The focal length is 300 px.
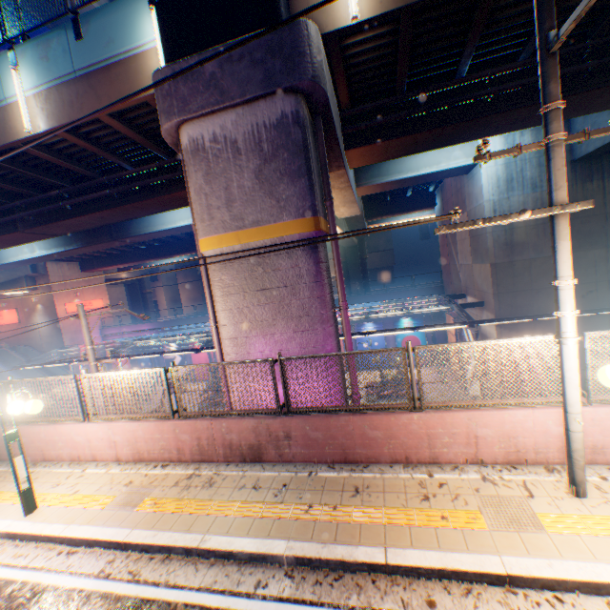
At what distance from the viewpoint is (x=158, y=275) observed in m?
56.6

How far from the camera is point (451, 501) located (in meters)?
4.71

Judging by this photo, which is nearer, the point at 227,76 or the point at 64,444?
the point at 227,76

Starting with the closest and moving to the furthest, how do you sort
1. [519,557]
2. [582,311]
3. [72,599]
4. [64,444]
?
1. [519,557]
2. [72,599]
3. [64,444]
4. [582,311]

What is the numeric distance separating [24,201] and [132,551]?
15.9 m

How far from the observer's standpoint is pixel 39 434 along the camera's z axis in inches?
308

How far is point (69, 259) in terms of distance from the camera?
32812mm

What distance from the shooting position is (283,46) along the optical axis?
21.9 ft

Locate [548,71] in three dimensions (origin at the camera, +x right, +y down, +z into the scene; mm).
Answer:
(3106, -2985, 3891)

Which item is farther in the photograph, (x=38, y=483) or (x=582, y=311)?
(x=582, y=311)

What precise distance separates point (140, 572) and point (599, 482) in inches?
278

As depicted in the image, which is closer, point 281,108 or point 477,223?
point 477,223

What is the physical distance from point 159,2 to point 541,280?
1749 cm

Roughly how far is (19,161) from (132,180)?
12.0 feet

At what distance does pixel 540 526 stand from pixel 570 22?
20.2 feet

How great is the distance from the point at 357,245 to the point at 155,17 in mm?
30707

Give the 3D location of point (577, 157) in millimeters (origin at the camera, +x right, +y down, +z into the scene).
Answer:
(11815, -6393, 13242)

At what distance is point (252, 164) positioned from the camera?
286 inches

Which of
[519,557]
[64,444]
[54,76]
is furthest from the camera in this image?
[54,76]

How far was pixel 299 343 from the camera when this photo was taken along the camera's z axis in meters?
7.62

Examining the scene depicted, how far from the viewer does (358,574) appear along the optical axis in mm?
4000

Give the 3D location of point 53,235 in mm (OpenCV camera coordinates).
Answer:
(-13394, -3685, 16266)

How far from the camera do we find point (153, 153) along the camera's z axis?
39.3ft
